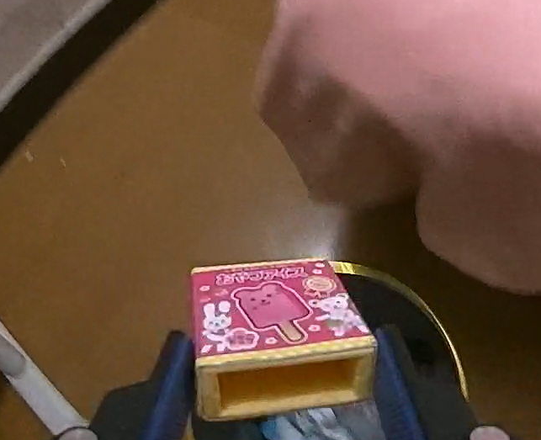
**Question:** Report the depth value at the spot at [273, 252].
**Answer:** 739 mm

**Question:** Next: the spot at [47, 37] or the spot at [433, 119], which is closer to the camera?
**Answer:** the spot at [433, 119]

**Question:** Tell me the distance between the camera and the spot at [167, 271].
**Answer:** 758 mm

**Question:** How far is the spot at [21, 24] from where the picture was taken?
**Answer:** 813 mm

